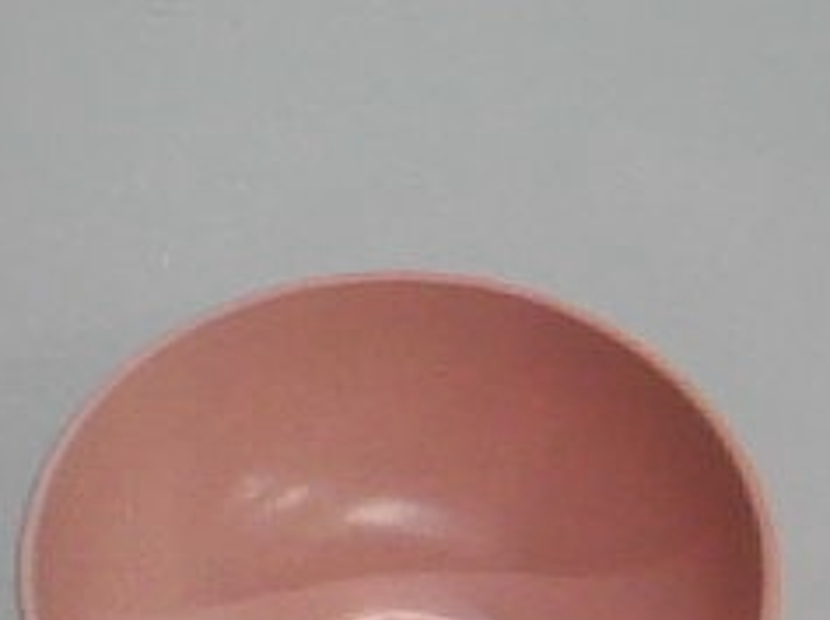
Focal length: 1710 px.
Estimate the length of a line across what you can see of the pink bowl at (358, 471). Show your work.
Actual size: about 14.9 cm
Edges: (26, 533), (761, 506)
Size in pixels = sqrt((761 - 26)^2 + (533 - 506)^2) = 735 px
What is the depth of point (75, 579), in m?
0.356
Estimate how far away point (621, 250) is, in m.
0.458
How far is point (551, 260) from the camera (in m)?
0.455
